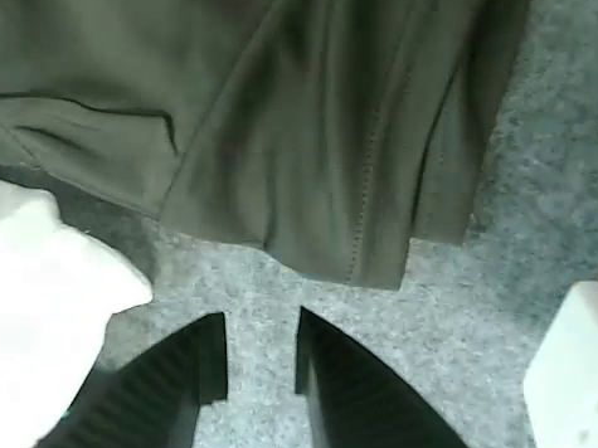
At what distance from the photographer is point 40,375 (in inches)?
8.68

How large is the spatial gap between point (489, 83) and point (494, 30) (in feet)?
0.051

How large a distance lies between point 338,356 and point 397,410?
0.069 ft

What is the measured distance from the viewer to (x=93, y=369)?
258 millimetres

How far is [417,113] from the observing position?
0.191 m

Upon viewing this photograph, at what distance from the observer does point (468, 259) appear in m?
0.202

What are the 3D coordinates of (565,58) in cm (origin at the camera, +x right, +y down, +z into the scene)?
(8.0, -5.0, 17.9)

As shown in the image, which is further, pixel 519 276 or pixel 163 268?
pixel 163 268

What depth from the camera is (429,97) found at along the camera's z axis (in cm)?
18.8

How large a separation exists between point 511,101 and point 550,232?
0.045 metres

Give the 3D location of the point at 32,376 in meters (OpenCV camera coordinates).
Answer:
(-0.106, 0.061, 0.219)

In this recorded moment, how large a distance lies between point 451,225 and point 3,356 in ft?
0.575

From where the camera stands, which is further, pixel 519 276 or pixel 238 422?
pixel 238 422

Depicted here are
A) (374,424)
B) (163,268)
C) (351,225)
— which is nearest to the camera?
(374,424)

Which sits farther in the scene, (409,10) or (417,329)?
(417,329)

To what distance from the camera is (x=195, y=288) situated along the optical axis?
0.232 metres

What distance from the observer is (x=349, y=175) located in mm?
202

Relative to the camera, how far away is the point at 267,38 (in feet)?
0.634

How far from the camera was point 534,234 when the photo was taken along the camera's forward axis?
0.195 m

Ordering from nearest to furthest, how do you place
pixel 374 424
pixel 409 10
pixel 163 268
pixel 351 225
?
pixel 374 424
pixel 409 10
pixel 351 225
pixel 163 268

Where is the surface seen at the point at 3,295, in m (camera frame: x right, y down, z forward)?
(-0.110, 0.027, 0.205)

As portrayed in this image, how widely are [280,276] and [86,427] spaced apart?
133 mm

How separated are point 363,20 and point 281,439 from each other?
6.74 inches
